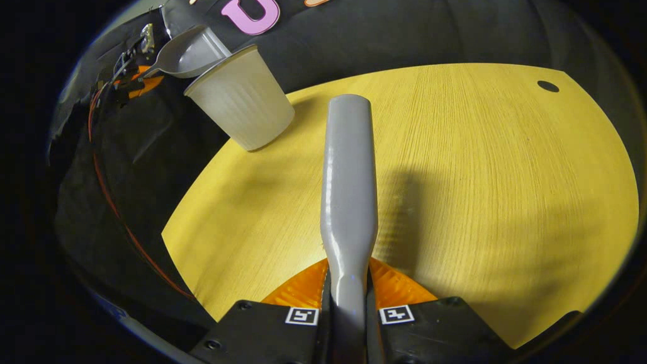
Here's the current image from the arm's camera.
Estimate the distance between the camera and the spot at pixel 276,277.

The depth is 20.2 centimeters.

How far away from the viewer does the spot at pixel 411,256 sit?

It's 15.1 centimeters away.

How far is the spot at pixel 239,276 to the spot at pixel 468,251?

About 26.7 centimeters.

Depth difference? the spot at pixel 395,246 vs. the spot at pixel 468,251.

Roughly 3.8 centimeters.

Estimate depth: the spot at pixel 500,247.

About 11.1 centimeters from the camera.

Work out how far the spot at pixel 239,276 is from the camera's viewpoint.

I'd say 22.8 centimeters.

What depth would a depth sensor at the camera report for the spot at pixel 231,275?

23.5 centimeters, roughly.

